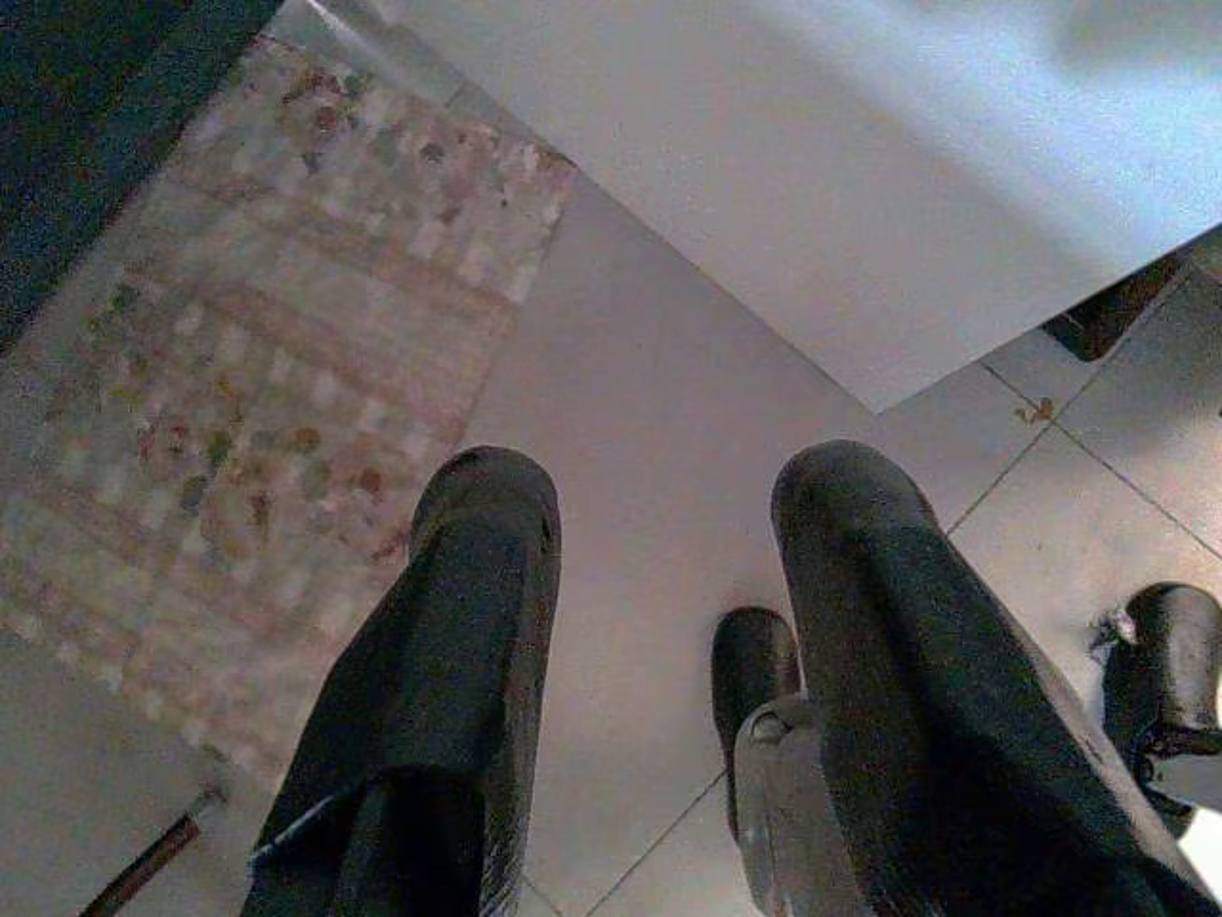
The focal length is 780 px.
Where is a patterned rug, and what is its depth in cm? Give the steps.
Location: (277, 363)
Endpoints: (123, 695), (398, 91)
Size in the image = √((398 - 123)² + (695 - 91)²) = 664 px
Real size ≈ 60.0 cm
Distance = focal length · real size / size in the image = 780 · 60.0 / 664 = 70.5 cm
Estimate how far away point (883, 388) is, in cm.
53.7
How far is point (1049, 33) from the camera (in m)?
0.172
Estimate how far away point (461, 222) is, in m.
0.680
